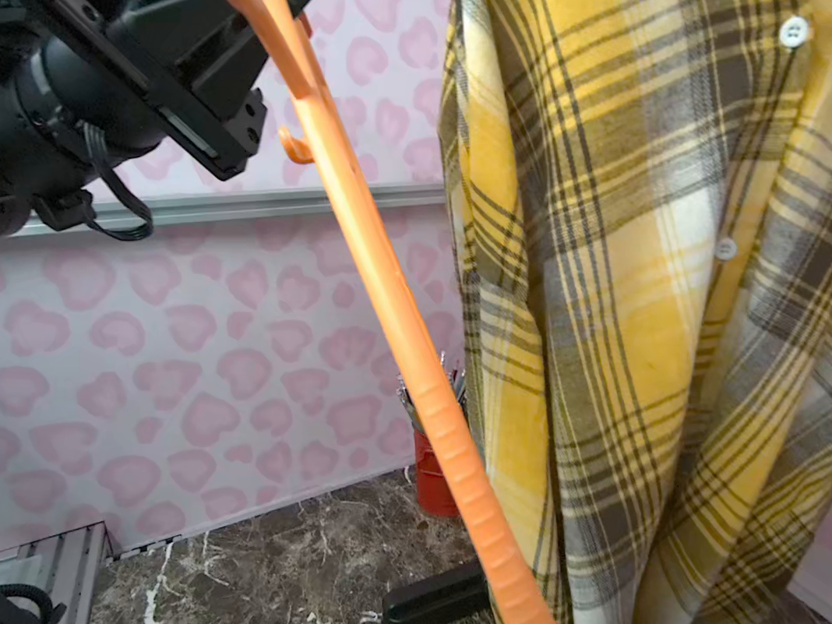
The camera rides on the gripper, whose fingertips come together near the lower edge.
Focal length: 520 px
How far must the arm move sideways so the gripper is aligned with the yellow plaid long-sleeve shirt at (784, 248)? I need it in inches.
=> Right 6.7 inches.
Estimate how much forward motion is left before the fingertips come level with the yellow plaid long-sleeve shirt. I need it in inches.
=> 8.6 inches.
